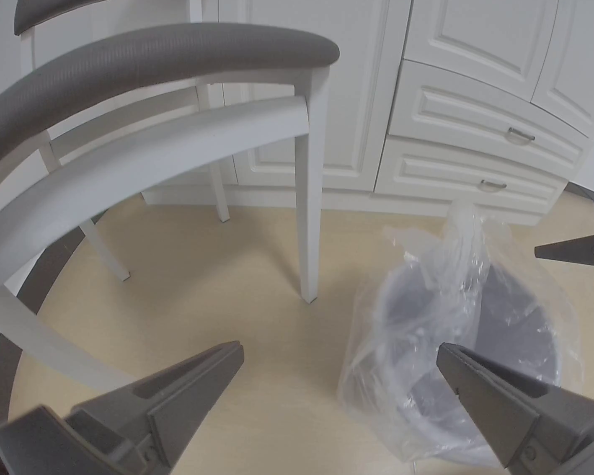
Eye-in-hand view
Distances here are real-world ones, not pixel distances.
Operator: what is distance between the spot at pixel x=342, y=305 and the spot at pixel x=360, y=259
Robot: 14.4 centimeters
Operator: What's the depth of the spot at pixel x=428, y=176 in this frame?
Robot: 54.0 centimeters
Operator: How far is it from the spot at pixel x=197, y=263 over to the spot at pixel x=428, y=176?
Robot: 67.3 centimeters
